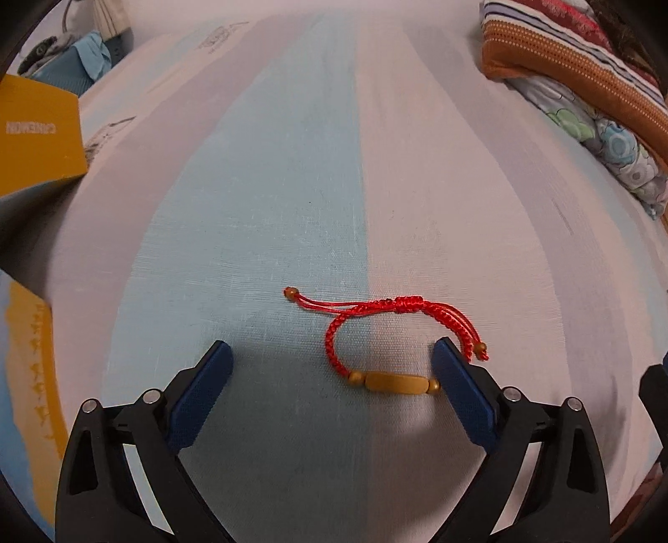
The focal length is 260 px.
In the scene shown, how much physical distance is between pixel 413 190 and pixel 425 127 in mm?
117

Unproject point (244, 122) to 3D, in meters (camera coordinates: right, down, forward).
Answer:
(-0.086, -0.150, 0.212)

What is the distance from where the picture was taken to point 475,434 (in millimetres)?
63

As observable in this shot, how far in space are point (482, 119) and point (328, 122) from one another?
238 millimetres

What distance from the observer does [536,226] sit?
17.0 cm

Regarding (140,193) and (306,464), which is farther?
(140,193)

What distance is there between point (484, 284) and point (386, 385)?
89mm

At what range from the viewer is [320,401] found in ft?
0.343

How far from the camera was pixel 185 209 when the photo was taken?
154 mm

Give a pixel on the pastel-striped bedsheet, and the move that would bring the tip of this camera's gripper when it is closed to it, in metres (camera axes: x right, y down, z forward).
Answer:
[292,176], offset (-0.028, -0.105, 0.042)

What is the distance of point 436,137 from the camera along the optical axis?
0.219 m

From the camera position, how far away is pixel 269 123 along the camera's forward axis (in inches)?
8.30

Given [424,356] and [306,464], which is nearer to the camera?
[306,464]

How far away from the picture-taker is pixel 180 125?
0.710ft

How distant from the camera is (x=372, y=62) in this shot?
1.094ft

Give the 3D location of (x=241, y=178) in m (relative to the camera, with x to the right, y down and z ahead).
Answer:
(-0.066, -0.070, 0.170)

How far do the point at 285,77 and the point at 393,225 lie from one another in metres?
0.292

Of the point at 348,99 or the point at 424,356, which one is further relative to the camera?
the point at 348,99
